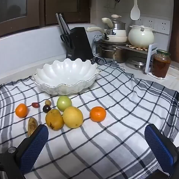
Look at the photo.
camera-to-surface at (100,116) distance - 12.2 inches
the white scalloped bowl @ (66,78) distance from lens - 21.5 inches
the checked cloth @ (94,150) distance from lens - 9.8 inches
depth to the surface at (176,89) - 18.1 inches
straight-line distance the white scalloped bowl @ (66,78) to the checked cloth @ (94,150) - 14.8 inches
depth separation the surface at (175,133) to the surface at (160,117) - 2.7 inches
